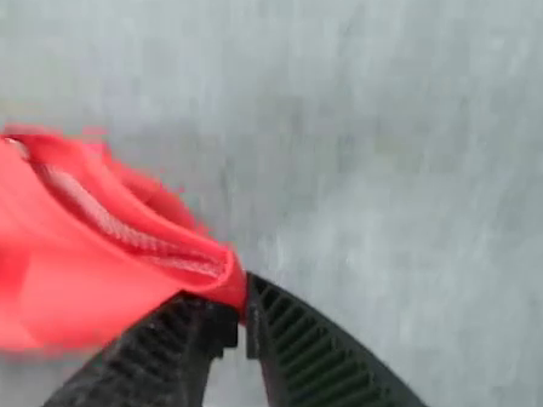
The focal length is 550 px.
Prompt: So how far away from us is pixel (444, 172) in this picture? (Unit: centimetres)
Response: Around 28.8 centimetres.

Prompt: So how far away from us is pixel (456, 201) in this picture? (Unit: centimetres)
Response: Around 28.7 centimetres.

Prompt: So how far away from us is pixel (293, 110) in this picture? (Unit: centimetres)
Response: Around 29.1 centimetres.

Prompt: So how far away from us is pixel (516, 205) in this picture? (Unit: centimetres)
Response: Around 28.7 centimetres.

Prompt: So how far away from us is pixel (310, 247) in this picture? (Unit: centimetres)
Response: Around 28.8 centimetres.

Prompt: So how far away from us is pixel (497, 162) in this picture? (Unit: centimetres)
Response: Around 28.8 centimetres.

